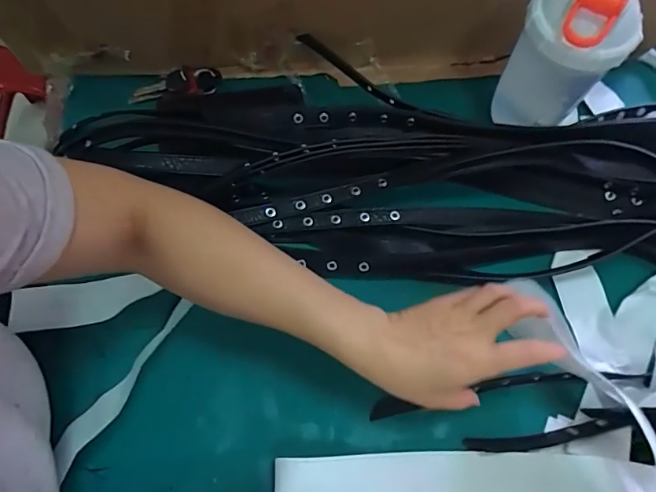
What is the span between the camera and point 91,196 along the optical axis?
12.68 inches

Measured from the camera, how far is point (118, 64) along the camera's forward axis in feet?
1.692

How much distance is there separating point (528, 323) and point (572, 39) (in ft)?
0.800

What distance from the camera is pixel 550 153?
48.1 centimetres

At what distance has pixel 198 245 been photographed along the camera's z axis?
335mm

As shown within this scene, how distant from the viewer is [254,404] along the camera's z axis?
1.391 feet

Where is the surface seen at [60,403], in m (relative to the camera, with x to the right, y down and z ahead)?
(-0.237, 0.140, 0.410)

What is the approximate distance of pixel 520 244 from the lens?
0.467 m

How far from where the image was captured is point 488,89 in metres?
0.571

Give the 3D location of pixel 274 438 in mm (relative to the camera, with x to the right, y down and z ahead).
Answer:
(-48, 171, 412)

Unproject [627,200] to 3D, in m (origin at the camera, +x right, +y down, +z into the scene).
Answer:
(0.325, -0.050, 0.502)

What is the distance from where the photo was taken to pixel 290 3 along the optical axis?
0.472 meters

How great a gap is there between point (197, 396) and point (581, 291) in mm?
389

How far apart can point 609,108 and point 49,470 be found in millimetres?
645

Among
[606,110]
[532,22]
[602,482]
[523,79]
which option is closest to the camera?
[602,482]

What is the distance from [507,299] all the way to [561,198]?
21.1 centimetres

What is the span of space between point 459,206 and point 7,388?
41.5cm

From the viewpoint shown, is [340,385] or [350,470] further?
[340,385]

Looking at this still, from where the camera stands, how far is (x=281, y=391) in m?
0.429

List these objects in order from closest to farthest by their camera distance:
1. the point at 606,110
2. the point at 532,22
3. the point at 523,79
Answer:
the point at 532,22
the point at 523,79
the point at 606,110

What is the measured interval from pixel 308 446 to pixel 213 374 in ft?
0.357

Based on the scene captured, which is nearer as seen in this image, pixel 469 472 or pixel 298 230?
pixel 469 472

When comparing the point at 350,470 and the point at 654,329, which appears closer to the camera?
the point at 350,470
